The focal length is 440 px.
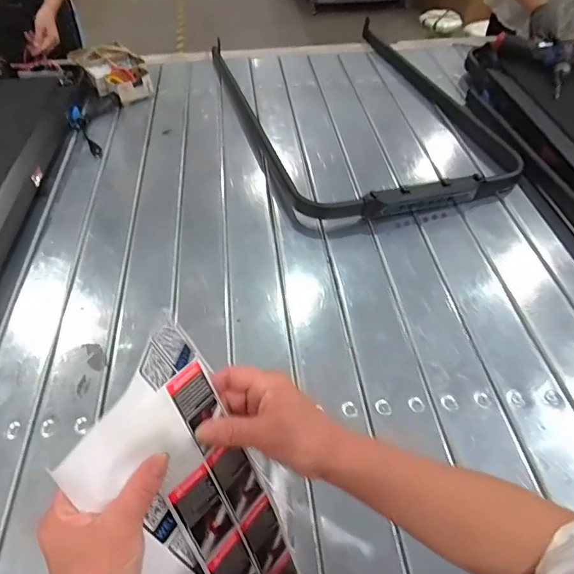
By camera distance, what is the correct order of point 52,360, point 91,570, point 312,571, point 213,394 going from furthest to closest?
1. point 52,360
2. point 312,571
3. point 213,394
4. point 91,570

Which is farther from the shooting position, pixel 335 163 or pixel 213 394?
pixel 335 163

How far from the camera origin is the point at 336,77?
1453mm

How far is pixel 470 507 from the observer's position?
345mm

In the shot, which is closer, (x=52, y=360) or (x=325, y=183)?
(x=52, y=360)

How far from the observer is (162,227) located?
92.3cm

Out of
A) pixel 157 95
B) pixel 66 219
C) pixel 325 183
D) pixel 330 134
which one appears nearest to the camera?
pixel 66 219

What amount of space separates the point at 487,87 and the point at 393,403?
1.035 metres

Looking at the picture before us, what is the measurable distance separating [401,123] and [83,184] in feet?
2.844

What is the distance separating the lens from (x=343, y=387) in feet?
2.298

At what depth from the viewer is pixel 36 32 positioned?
3.906ft

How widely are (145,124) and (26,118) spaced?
31.5 centimetres

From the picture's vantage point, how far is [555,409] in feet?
2.326

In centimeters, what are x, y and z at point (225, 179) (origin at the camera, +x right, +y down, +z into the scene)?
(-15.0, -26.2, 105.1)

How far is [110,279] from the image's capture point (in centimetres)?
85.6

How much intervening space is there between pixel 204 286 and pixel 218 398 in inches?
19.72

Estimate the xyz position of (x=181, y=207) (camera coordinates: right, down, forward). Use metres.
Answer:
(-0.239, -0.180, 0.968)

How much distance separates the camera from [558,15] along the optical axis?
5.137 feet

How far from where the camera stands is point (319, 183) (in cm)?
108.1

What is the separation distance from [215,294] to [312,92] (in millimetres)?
859

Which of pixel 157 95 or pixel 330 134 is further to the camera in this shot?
pixel 157 95

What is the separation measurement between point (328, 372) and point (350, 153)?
2.152 feet

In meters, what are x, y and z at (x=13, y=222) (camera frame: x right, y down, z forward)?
(-0.571, -0.134, 0.864)
